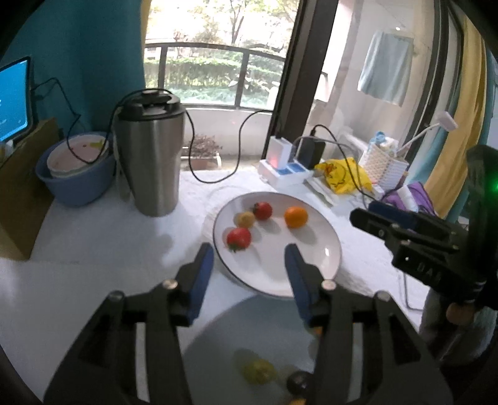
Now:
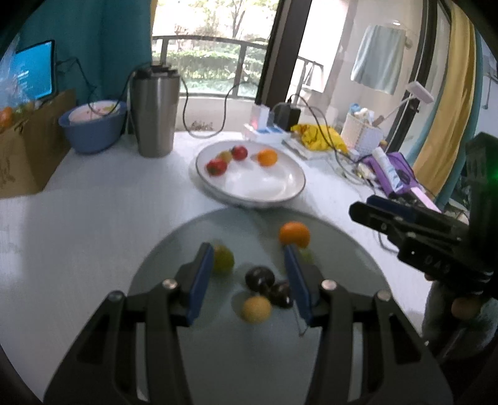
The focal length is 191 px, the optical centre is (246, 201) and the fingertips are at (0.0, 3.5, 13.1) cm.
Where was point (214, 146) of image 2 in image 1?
[231, 204]
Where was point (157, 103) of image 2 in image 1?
[154, 154]
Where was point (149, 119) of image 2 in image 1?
[145, 173]
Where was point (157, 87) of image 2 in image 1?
[153, 131]
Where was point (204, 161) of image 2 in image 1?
[222, 228]
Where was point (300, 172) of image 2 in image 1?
[333, 236]
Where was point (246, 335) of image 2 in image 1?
out of view
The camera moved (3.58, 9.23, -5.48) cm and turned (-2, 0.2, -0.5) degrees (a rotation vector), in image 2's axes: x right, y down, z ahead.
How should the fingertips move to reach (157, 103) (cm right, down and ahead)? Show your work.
Match in image 1: (154, 154)
Lens distortion: too large to triangulate
Depth ≈ 25.1 cm
Right of the camera ≈ -14.2 cm
Down from the camera ≈ -15.4 cm
From the fingertips = (right, down, depth) − fingertips = (-14.2, -15.4, 25.1) − (0.0, 3.5, 13.1) = (-14.2, -18.9, 12.0) cm
If I closed now, would that point be between the fingertips? no
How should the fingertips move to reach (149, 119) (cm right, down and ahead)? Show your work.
Match in image 1: (145, 173)
Lens distortion: too large to triangulate
Depth ≈ 26.4 cm
Right of the camera ≈ -16.0 cm
Down from the camera ≈ -13.4 cm
From the fingertips = (right, down, depth) − fingertips = (-16.0, -13.4, 26.4) − (0.0, 3.5, 13.1) = (-16.0, -16.9, 13.3) cm
If I closed now, would that point be between the fingertips? no
